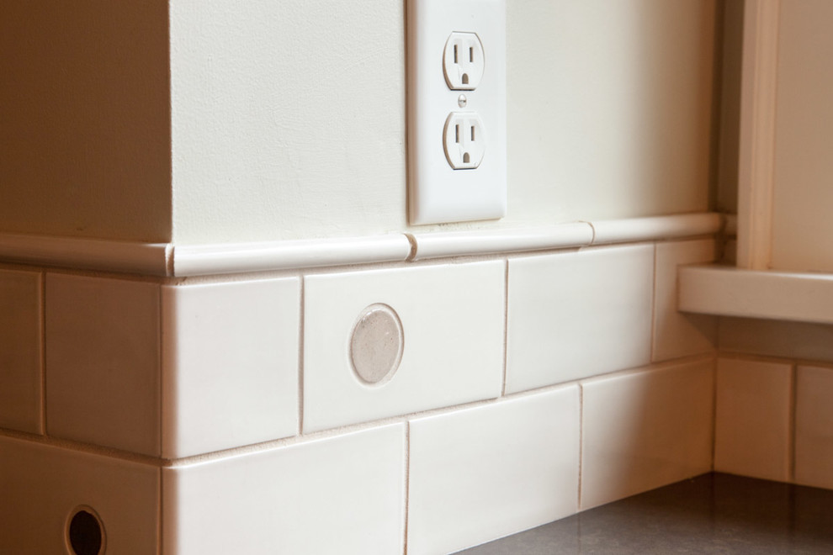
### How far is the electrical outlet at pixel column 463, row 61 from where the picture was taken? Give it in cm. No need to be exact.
84 centimeters

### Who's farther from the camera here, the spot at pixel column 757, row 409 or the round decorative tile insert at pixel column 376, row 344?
the spot at pixel column 757, row 409

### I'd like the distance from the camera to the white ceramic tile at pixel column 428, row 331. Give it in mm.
826 millimeters

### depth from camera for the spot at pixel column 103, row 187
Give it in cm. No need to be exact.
74 centimeters

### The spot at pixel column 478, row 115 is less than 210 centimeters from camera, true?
yes

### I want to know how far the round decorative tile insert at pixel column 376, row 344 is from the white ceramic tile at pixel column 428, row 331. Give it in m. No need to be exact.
0.04 meters

